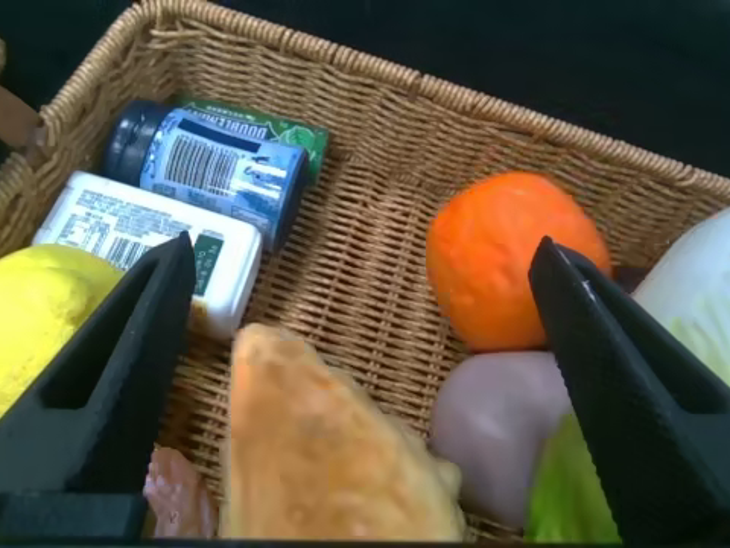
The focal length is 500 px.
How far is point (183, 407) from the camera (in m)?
0.20
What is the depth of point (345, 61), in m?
0.22
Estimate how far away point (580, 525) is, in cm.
13.4
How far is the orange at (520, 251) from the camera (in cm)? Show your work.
True size ≈ 7.0 cm
Edge pixels: (447, 316), (577, 202)
Size in the image = √((577 - 447)² + (316 - 202)²) = 173 px
Depth = focal length × true size / size in the image = 500 × 7.0 / 173 = 20.2 cm
